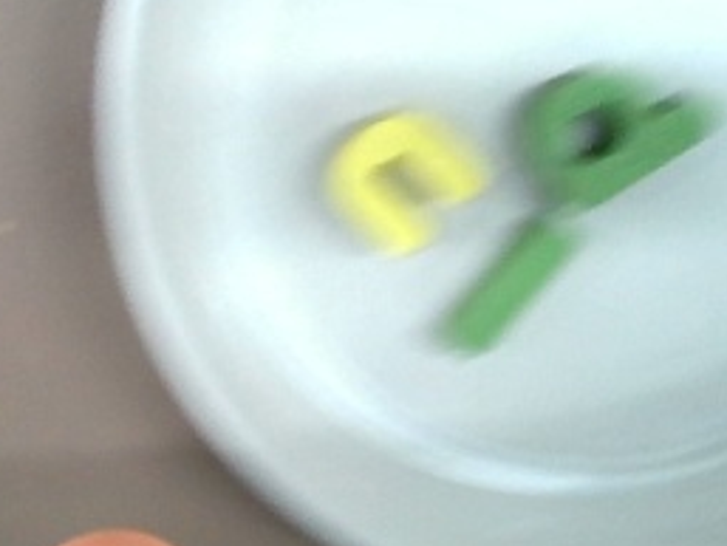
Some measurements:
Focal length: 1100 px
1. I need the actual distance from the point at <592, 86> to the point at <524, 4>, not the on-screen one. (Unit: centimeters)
Approximately 2.0 centimeters
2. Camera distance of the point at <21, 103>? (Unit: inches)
Approximately 8.2 inches
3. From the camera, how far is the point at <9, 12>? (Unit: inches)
Approximately 8.0 inches
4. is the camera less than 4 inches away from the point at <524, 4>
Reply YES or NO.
NO
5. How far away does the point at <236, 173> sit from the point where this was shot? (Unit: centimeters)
Approximately 20.8 centimeters
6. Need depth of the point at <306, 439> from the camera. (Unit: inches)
Approximately 8.7 inches
